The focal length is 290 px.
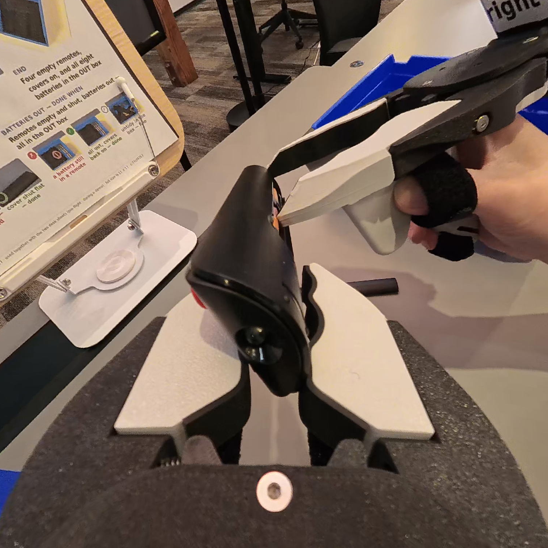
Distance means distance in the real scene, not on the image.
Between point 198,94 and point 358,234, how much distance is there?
2.766 m

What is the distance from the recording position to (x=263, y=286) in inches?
2.54

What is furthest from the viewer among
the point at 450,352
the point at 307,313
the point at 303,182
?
the point at 450,352

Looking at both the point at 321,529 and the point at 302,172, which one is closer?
the point at 321,529

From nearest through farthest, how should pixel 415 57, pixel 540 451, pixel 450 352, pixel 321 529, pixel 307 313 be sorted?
pixel 321 529 → pixel 307 313 → pixel 540 451 → pixel 450 352 → pixel 415 57

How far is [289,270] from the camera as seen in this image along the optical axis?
8.6cm

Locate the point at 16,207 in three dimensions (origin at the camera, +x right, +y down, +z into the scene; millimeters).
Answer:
(-241, -61, 280)

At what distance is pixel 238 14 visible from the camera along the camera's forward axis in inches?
32.37

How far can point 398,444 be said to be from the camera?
5.9 centimetres

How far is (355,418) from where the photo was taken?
63 mm

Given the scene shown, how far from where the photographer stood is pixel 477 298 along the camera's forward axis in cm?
31.6

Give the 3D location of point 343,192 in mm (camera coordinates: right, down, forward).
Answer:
(31, -36, 133)

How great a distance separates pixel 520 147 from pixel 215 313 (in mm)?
178

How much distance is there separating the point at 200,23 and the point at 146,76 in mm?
4691

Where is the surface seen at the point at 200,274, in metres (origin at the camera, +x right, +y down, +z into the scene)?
(-0.016, 0.000, 0.062)

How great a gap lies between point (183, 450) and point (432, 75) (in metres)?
0.215

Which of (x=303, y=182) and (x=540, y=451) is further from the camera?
(x=540, y=451)

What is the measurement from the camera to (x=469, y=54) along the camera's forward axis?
0.169 meters

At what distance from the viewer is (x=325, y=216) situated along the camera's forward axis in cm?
43.8

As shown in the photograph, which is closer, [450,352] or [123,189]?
[450,352]

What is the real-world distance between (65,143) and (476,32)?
0.921 metres

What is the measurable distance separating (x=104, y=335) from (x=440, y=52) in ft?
2.980

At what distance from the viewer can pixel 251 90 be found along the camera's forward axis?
96.41 inches
